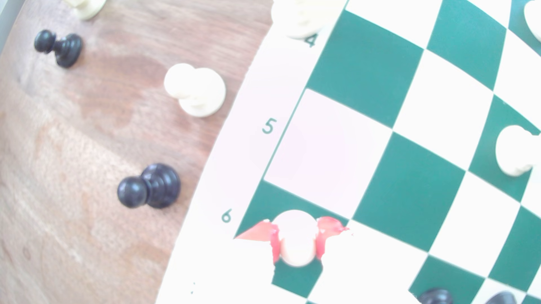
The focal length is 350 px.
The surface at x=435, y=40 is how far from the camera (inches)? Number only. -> 4.8
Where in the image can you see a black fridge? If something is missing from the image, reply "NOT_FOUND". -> NOT_FOUND
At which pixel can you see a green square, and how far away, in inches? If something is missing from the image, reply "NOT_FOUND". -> x=292, y=279, 5.1 inches
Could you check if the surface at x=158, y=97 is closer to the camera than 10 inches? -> Yes
